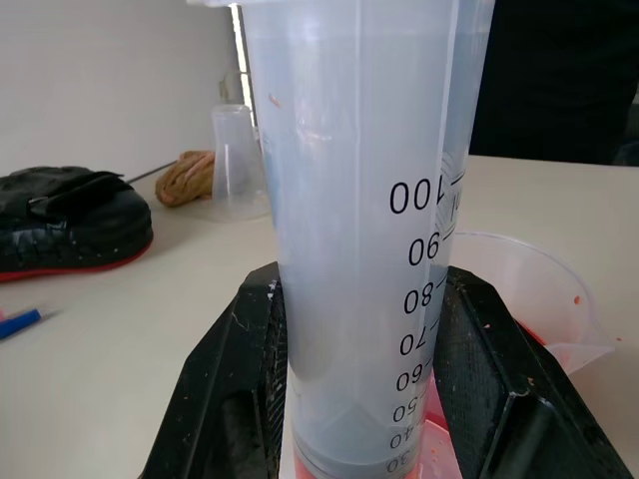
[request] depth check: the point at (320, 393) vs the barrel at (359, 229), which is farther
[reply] the point at (320, 393)
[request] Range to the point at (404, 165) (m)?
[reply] 0.062 meters
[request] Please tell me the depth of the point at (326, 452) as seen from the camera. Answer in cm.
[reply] 9.4 centimeters
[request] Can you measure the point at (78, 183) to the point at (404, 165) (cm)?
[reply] 44.3 centimeters
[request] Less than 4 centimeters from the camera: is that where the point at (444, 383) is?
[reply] no
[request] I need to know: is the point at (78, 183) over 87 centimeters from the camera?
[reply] no
